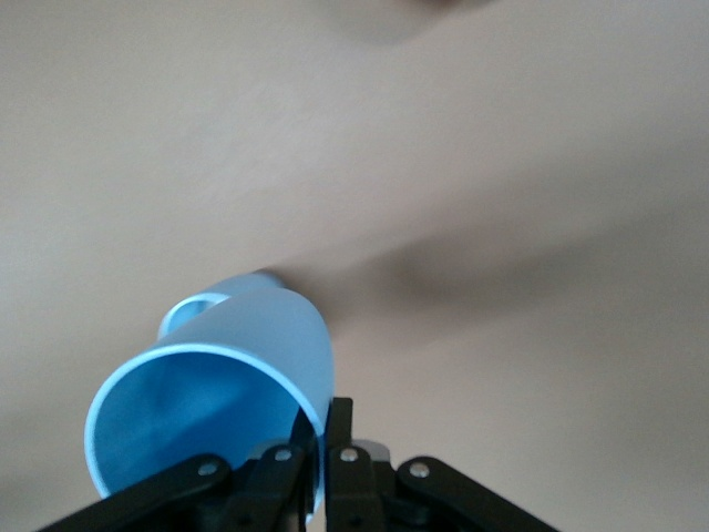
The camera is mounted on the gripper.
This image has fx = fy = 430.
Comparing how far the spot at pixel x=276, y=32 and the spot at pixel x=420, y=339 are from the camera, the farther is the spot at pixel x=420, y=339.
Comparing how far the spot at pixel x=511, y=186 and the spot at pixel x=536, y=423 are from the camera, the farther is the spot at pixel x=536, y=423.
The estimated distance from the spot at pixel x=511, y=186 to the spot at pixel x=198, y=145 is 274 mm.
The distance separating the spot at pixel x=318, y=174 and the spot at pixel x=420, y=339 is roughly 179 mm.
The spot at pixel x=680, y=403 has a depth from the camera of 397 mm.
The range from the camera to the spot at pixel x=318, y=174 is 375 mm.
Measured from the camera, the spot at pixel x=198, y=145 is 379 mm away.
